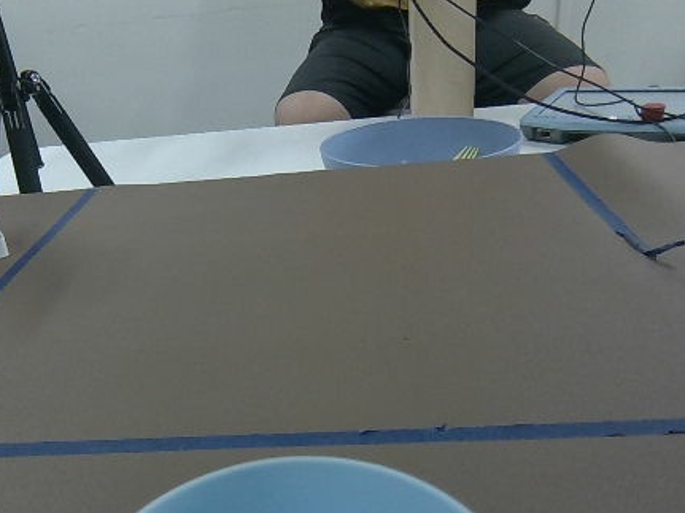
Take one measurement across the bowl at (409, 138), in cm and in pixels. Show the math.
Actual span ≈ 19.8 cm
Opposite edges: (321, 147), (520, 132)
Span in pixels = √((520 − 321)² + (147 − 132)²) = 200 px
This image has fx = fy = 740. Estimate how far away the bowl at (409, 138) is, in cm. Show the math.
Distance = focal length × actual span ÷ span in pixels = 740 × 19.8 ÷ 200 = 73.3 cm
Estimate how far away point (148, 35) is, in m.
2.400
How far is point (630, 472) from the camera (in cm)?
26.8
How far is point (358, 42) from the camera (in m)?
1.458
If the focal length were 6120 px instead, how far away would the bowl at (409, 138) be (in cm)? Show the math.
Distance = focal length × actual span ÷ span in pixels = 6120 × 19.8 ÷ 200 = 605.9 cm
